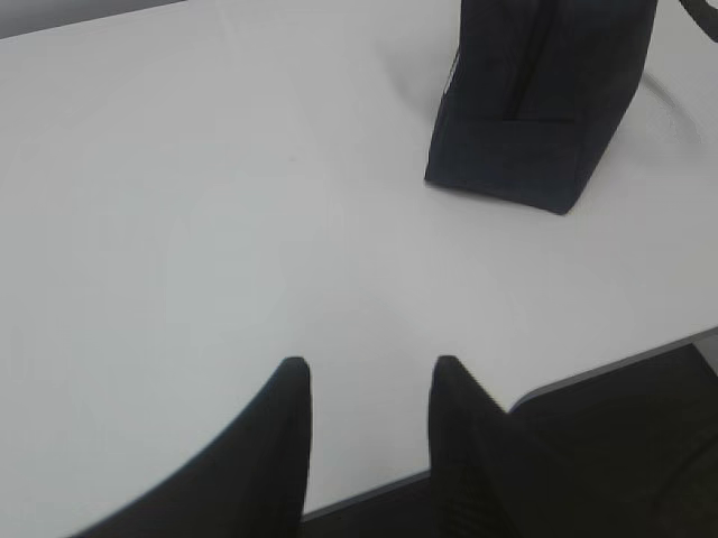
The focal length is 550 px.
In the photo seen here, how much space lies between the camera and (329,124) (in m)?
0.537

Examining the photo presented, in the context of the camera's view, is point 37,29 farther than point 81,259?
Yes

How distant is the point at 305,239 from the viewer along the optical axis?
46.0 centimetres

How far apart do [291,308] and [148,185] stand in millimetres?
194

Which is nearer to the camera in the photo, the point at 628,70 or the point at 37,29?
the point at 628,70

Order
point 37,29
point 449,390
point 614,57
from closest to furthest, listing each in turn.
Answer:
1. point 449,390
2. point 614,57
3. point 37,29

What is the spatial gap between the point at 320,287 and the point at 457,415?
0.342 m

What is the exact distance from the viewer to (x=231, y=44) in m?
0.621

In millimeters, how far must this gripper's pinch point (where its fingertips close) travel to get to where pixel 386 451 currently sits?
257

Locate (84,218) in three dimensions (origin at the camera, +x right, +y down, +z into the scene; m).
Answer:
(-0.241, -0.029, 0.488)

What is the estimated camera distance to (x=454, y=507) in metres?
0.096

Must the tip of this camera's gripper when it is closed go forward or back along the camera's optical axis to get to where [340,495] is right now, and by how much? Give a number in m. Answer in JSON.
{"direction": "forward", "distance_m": 0.225}

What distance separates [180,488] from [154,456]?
331mm

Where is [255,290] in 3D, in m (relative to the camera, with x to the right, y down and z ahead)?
(-0.082, 0.032, 0.435)

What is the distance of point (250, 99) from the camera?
0.567 metres

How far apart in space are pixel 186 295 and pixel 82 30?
41.2cm

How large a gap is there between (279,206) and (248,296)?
9.1cm

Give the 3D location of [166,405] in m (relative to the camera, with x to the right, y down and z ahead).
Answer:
(-0.134, 0.108, 0.386)

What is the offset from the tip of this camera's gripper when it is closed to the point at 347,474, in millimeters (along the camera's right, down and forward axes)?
(-10, 107, 232)

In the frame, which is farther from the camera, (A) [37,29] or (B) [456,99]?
(A) [37,29]

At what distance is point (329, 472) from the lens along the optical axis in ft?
1.160

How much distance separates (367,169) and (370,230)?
2.69 inches

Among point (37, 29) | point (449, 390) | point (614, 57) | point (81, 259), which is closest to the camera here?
point (449, 390)

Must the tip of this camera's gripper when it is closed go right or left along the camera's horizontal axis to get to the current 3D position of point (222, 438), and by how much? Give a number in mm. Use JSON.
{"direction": "left", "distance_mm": 24}

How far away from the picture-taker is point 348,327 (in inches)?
16.16

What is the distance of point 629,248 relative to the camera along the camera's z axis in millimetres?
433

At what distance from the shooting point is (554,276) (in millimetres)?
423
